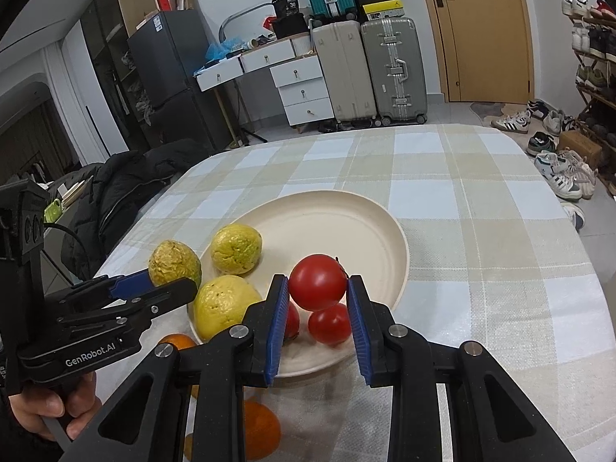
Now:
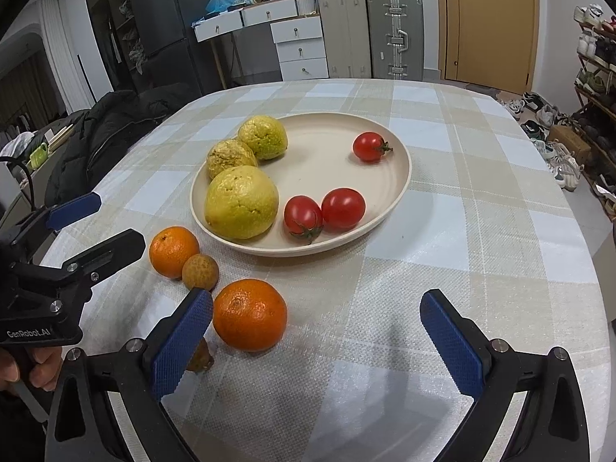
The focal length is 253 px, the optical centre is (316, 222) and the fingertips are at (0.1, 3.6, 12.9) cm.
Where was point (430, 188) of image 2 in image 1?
[433, 275]
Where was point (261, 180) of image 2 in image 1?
[243, 290]
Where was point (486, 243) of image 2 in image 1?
[492, 336]
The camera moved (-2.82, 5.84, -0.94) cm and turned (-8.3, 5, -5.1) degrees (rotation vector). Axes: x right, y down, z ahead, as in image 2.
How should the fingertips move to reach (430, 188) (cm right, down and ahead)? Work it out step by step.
Match in image 1: (433, 275)
Lens distortion: too large to triangulate
Depth ≈ 22.8 cm
Right of the camera ≈ 11.1 cm
Down from the camera ≈ -3.3 cm
Offset = (right, down, depth) - fingertips = (11.1, -3.3, 22.8) - (0.1, 3.6, 12.9) = (11.0, -6.9, 9.9) cm
If I closed now, would that point be between the fingertips? no
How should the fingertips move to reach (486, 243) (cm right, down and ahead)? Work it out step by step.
Match in image 1: (492, 336)
Lens distortion: too large to triangulate
Depth ≈ 17.6 cm
Right of the camera ≈ 14.2 cm
Down from the camera ≈ 1.8 cm
Offset = (right, down, depth) - fingertips = (14.2, 1.8, 17.6) - (0.1, 3.6, 12.9) = (14.1, -1.8, 4.7) cm
If I closed now, would that point be between the fingertips? no
